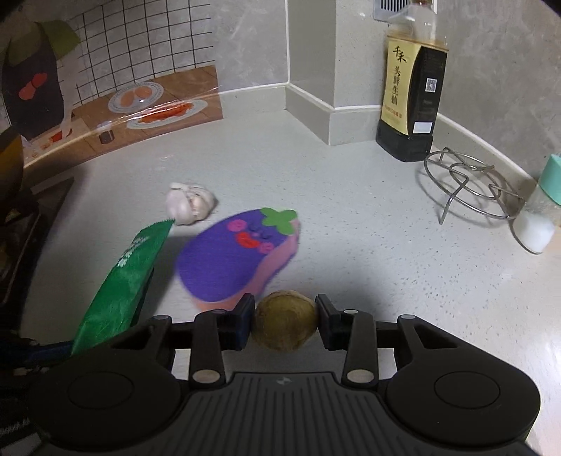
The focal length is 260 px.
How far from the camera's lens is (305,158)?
14.15 inches

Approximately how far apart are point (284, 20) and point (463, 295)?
544mm

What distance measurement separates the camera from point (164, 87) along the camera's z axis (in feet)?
1.352

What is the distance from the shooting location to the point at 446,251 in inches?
8.96

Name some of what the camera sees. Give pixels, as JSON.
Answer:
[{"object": "purple sponge", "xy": [231, 260]}]

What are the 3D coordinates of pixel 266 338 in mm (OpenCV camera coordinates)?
(-8, 48, 115)

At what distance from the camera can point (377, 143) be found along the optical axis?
0.394 meters

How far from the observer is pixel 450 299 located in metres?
0.189

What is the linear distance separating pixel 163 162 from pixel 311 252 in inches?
11.41

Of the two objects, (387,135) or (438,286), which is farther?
(387,135)

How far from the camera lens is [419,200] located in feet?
0.938

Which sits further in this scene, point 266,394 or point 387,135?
point 387,135

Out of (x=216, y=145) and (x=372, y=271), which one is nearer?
(x=372, y=271)

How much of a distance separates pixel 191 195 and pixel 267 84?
1.189 feet

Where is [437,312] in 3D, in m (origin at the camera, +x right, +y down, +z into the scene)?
(0.129, 0.063, 0.183)

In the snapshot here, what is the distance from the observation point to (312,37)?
1.095 ft

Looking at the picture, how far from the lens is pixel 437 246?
9.16 inches

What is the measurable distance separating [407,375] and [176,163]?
0.397 m
